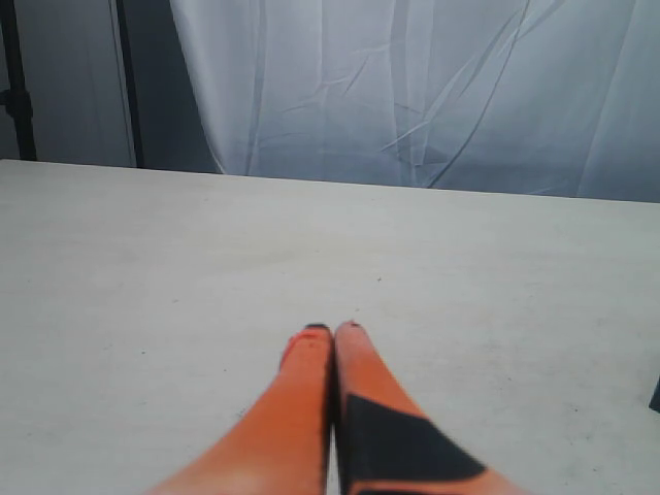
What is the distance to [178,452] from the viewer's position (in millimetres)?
323

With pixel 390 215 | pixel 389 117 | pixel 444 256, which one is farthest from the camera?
pixel 389 117

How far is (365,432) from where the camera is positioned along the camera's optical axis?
7.3 cm

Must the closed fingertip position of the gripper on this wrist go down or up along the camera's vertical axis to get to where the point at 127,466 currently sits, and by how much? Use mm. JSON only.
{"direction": "down", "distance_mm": 115}

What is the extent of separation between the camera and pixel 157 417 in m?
0.34

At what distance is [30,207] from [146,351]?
30.0cm

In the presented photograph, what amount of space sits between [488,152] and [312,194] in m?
0.30

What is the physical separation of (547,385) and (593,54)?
0.53m

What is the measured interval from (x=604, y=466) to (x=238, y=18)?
2.152 ft

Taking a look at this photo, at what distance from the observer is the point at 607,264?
569mm

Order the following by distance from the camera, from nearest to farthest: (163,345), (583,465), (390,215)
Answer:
(583,465), (163,345), (390,215)

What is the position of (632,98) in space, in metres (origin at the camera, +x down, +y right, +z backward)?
(-0.183, 0.442, -0.744)

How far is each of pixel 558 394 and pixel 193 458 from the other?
0.882ft

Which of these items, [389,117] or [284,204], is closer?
[284,204]

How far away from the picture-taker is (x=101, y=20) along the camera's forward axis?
3.358ft

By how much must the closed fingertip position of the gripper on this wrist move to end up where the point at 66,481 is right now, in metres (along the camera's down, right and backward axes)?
(0.119, -0.155, -0.182)

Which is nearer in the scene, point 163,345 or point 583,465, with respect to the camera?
point 583,465

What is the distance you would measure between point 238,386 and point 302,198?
0.33 meters

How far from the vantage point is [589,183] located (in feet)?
2.65

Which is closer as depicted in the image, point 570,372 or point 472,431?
point 472,431

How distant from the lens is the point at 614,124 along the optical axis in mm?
763

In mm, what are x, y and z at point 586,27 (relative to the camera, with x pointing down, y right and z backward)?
(-271, 354, -703)

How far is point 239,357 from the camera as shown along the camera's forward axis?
15.70 inches

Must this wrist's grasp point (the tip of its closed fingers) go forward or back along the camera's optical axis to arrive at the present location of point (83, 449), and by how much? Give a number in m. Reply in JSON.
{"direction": "forward", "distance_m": 0.201}

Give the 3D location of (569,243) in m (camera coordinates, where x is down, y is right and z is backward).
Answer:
(0.023, 0.285, -0.605)

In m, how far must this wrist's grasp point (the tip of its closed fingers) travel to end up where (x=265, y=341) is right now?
0.31

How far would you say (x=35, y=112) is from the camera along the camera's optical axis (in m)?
1.11
